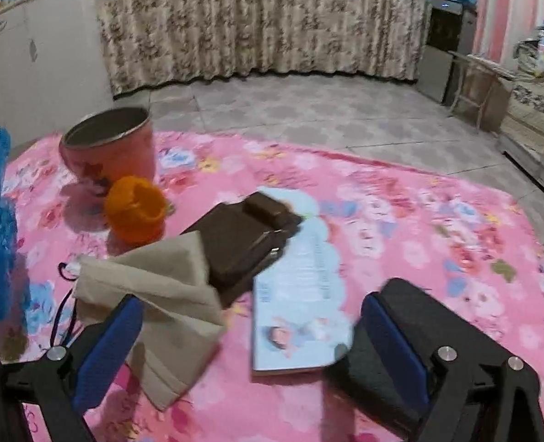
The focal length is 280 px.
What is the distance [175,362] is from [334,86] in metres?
2.279

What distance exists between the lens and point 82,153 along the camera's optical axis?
0.163m

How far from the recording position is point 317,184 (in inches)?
9.88

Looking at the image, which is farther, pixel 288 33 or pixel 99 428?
pixel 288 33

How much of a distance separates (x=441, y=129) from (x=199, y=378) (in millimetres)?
2079

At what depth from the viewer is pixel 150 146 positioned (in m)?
0.202

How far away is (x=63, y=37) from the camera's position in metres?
0.879

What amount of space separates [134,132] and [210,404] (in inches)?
7.12

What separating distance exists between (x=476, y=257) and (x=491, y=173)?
1610 mm

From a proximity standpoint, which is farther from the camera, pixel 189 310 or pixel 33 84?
pixel 33 84

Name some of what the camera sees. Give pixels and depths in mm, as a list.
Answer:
- brown box (245, 242): 168 mm
- orange peel (134, 211): 167 mm
- beige crumpled cloth (166, 284): 128 mm
- pink metal cup (112, 151): 171 mm
- pale blue booklet (300, 280): 167 mm
- black flat case (432, 325): 137 mm

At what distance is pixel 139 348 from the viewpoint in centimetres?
11.6

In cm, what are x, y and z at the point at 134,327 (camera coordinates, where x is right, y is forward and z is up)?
(-5.3, 9.5, -4.2)

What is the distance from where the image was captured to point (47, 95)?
3.404 feet

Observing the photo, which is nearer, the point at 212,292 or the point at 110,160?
the point at 212,292

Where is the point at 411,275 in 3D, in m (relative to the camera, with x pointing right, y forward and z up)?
(0.101, 0.184, -0.039)

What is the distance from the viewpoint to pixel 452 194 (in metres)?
0.258

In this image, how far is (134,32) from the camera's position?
4.800ft
